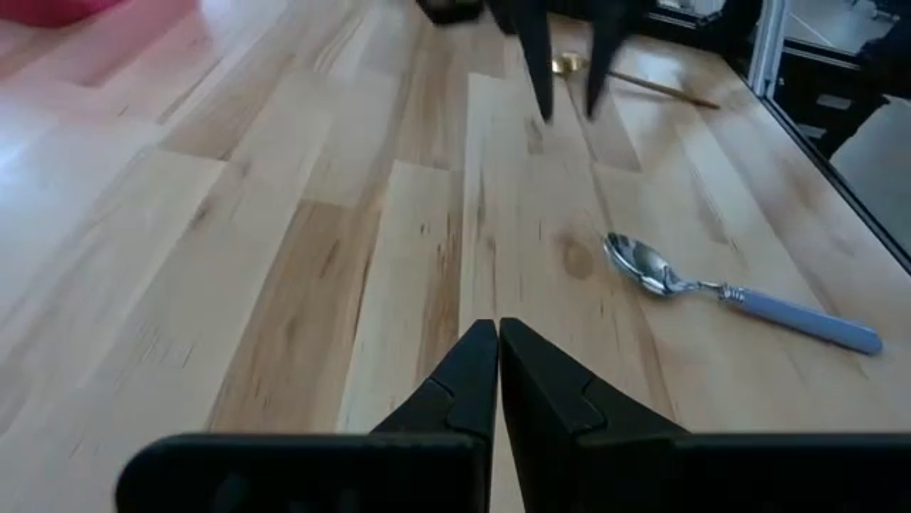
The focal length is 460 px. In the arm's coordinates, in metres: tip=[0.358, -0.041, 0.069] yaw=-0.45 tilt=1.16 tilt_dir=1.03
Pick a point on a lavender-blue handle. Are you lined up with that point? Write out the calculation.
Lavender-blue handle: pixel (836, 329)
Going straight down, the gripper lands at: (440, 472)
Offset right in the picture ≈ 0.215 m
Offset up in the picture ≈ 0.090 m
Picture right, in the arm's axes = (cos(yaw), sin(yaw)) = (cos(-0.45), sin(-0.45)) = (0.900, -0.435)
Picture up, in the arm's axes = (-sin(yaw), cos(yaw)) = (0.435, 0.900)
Move = offset right × picture right + offset up × picture up = 0.215 × (0.900, -0.435) + 0.090 × (0.435, 0.900) = (0.233, -0.013) m
Goal = tip + move = (0.358, -0.041) + (0.233, -0.013) = (0.591, -0.054) m
Length of the move = √(0.233² + (-0.013)²) = 0.233 m
Lined up (within 0.02 m)? 0.233 ≥ 0.02, so no
